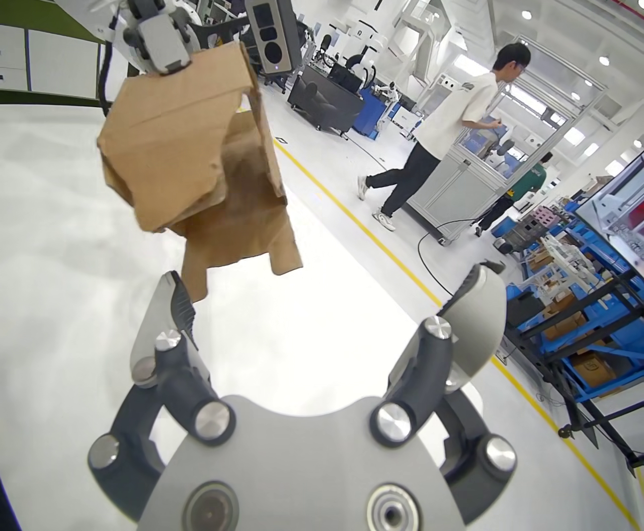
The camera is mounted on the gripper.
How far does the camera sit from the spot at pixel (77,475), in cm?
19.2 cm
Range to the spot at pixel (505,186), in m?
2.508 m
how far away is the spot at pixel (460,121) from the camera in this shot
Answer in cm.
194.0 cm
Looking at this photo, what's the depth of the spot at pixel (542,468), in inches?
51.0 in
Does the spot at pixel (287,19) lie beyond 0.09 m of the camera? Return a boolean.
True
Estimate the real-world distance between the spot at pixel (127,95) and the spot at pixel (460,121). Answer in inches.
98.3 in
